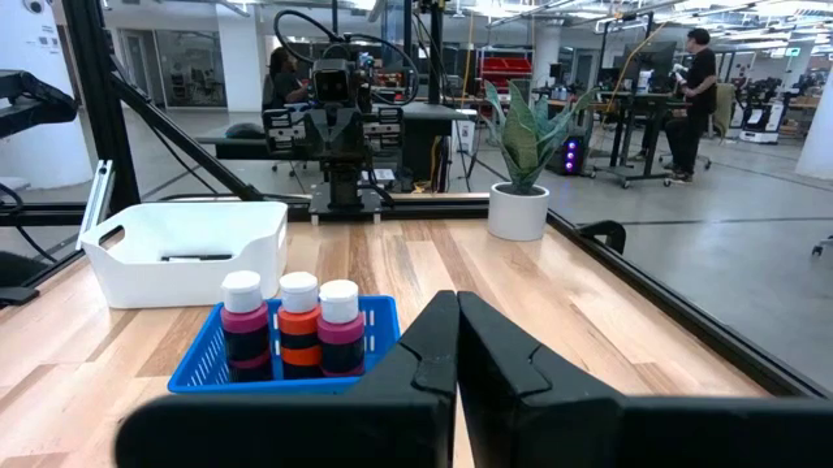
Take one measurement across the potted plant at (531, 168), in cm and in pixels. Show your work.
True size ≈ 21.8 cm
Endpoints: (524, 240), (538, 100)
Size in pixels = √((538 - 524)² + (240 - 100)²) = 141 px
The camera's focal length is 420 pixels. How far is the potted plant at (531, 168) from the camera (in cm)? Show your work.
Distance from the camera = focal length × true size / size in pixels = 420 × 21.8 / 141 = 64.9 cm
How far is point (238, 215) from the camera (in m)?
0.565
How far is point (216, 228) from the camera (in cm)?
56.4
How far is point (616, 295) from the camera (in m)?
0.519
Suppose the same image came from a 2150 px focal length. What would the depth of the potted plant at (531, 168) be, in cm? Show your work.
Distance from the camera = focal length × true size / size in pixels = 2150 × 21.8 / 141 = 332.4 cm
